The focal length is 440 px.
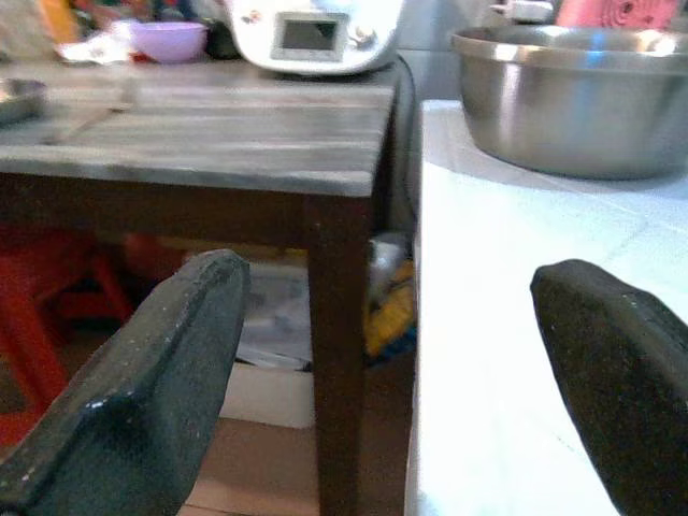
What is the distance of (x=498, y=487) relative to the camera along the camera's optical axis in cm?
14.6

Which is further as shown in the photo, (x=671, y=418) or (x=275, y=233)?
(x=275, y=233)

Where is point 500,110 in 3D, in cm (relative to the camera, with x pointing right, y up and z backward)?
(14.6, 12.9, -40.2)

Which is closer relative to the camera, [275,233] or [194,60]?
[275,233]

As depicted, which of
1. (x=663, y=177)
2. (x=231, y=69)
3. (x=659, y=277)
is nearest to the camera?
(x=659, y=277)

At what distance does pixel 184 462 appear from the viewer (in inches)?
2.67

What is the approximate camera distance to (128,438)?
0.057m

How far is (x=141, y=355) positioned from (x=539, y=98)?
1.263 feet

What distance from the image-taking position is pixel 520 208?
34.1 centimetres

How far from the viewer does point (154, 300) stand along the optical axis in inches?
2.90

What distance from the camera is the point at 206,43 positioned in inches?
35.44

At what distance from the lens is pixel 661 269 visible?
266 mm

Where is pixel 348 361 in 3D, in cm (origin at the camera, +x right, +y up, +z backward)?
(0.7, -14.0, -54.3)

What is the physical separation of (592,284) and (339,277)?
1.291 ft

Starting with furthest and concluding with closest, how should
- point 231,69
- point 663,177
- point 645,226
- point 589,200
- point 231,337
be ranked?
point 231,69, point 663,177, point 589,200, point 645,226, point 231,337

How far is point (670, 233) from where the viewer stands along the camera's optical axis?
306 millimetres

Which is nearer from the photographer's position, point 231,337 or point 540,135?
point 231,337

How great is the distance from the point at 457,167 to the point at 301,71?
400 mm

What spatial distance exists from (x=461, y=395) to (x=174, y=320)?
0.478ft

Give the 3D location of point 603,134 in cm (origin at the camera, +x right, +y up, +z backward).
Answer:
(21.6, 9.5, -36.0)

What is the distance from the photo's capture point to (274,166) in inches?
15.70

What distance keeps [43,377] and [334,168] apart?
31.01 inches
